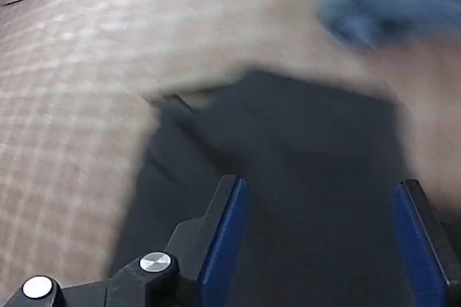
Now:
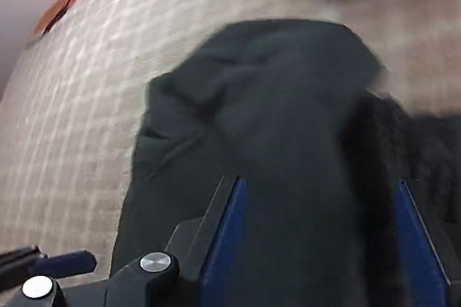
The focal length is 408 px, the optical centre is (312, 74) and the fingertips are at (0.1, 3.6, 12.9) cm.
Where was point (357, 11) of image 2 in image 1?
[384, 71]
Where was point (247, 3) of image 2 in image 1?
[263, 29]
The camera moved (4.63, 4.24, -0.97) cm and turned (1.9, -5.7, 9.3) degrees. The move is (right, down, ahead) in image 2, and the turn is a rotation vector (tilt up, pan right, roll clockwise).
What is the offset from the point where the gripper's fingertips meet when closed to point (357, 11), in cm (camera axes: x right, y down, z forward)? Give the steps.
In image 1: (384, 71)
Lens distortion: small
Corrected for the turn = (384, 71) rotated by (-1.9, 5.7, -9.3) degrees = (426, 69)
Parallax in x = 426 - 357 = 69 px
Pixels from centre = 426 - 312 = 114 px
Depth = (focal length * move right - pixels from centre * move ahead) / parallax = (408 * 4.63 - 114 * (-0.97)) / 69 = (1889.04 - (-110.58)) / 69 = 1999.62 / 69 = 29.0 cm
Right of the camera = (x - centre x) * depth / focal length = (357 - 312) * 29.0 / 408 = 3.2 cm
Down from the camera = (y - centre y) * depth / focal length = (11 - 74) * 29.0 / 408 = -4.5 cm
Offset = (right, down, depth) - fingertips = (3.2, -4.5, 29.0) - (0.1, 3.6, 12.9) = (3.1, -8.1, 16.1) cm
Between the fingers? no
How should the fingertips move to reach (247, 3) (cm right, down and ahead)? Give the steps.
In image 1: (263, 29)
Lens distortion: small
Corrected for the turn = (263, 29) rotated by (-1.9, 5.7, -9.3) degrees = (298, 48)
Parallax in x = 298 - 247 = 51 px
Pixels from centre = 298 - 312 = -14 px
Depth = (focal length * move right - pixels from centre * move ahead) / parallax = (408 * 4.63 - (-14) * (-0.97)) / 51 = (1889.04 - 13.58) / 51 = 1875.46 / 51 = 36.8 cm
Right of the camera ≈ -6.1 cm
Down from the camera ≈ -6.6 cm
Offset = (right, down, depth) - fingertips = (-6.1, -6.6, 36.8) - (0.1, 3.6, 12.9) = (-6.2, -10.2, 23.9) cm
Between the fingers? no
